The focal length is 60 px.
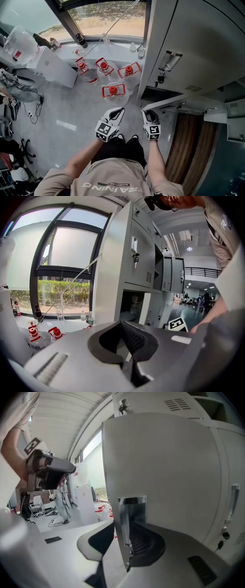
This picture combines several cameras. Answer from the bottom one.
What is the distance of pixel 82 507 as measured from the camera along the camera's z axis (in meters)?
0.973

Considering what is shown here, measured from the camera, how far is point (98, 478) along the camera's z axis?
1.626 meters

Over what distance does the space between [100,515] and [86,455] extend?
2.183 m

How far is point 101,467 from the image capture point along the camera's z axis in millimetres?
1492

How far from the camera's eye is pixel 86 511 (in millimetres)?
1014

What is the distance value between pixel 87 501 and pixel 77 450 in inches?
102.21

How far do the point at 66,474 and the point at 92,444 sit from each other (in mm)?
2240

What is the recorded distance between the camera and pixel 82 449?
2.140 metres

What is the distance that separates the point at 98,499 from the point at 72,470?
5.038 feet

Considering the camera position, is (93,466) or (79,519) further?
(93,466)

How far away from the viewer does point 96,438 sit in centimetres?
149.8

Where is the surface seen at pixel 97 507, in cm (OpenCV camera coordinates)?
(-52.5, 37.3, 124.1)

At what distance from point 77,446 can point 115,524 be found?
310.1 centimetres

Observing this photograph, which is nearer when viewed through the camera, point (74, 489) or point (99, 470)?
point (74, 489)

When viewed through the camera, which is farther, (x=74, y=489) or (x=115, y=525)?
(x=74, y=489)

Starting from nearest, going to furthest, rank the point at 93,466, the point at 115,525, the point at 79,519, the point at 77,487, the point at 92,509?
the point at 115,525 < the point at 77,487 < the point at 92,509 < the point at 79,519 < the point at 93,466

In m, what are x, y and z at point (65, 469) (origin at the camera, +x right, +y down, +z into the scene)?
(-0.147, -0.053, 0.121)

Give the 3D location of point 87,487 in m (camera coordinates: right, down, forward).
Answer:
(-0.645, -0.042, 1.053)

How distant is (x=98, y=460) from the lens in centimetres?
153.8

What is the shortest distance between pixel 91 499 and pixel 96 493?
756 millimetres

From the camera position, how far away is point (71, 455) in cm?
229.3

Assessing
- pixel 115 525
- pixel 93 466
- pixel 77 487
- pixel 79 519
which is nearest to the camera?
pixel 115 525

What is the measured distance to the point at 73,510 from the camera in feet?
6.753
